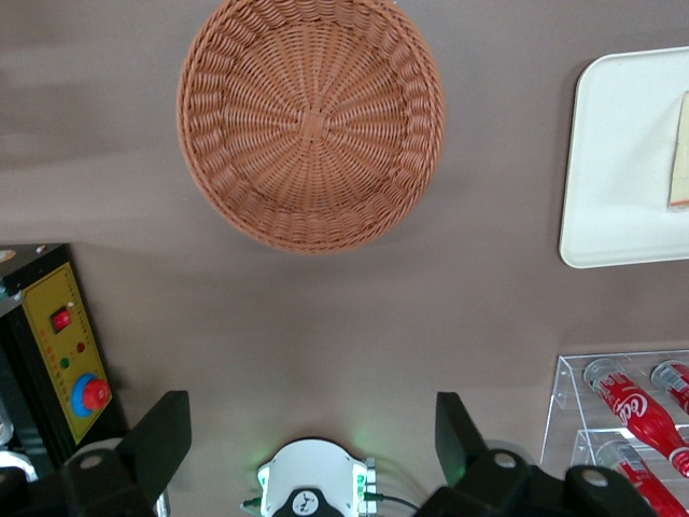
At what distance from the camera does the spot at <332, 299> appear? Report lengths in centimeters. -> 60.0 cm.
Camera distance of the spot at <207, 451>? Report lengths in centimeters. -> 71.1 cm.
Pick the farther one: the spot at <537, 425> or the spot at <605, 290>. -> The spot at <537, 425>.
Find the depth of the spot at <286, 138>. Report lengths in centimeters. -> 50.2 cm.
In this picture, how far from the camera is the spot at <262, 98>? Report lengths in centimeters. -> 48.5 cm.
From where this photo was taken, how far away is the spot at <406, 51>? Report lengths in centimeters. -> 43.3 cm.
